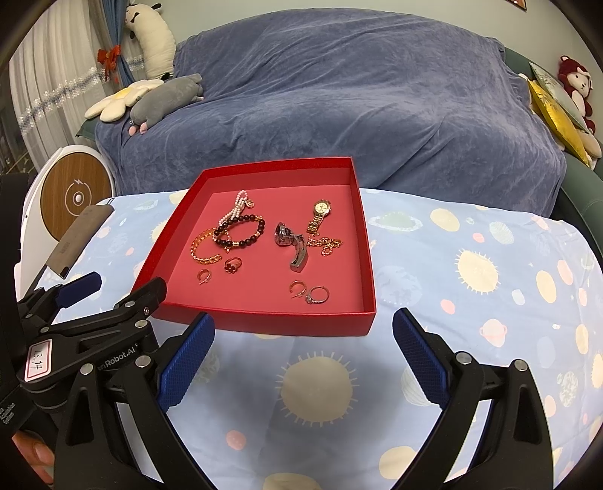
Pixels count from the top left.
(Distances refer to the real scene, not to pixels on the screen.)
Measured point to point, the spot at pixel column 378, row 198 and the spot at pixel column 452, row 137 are 0.528m apart.
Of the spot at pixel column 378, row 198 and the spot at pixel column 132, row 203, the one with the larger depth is the spot at pixel column 132, row 203.
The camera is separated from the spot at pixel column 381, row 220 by 0.291m.
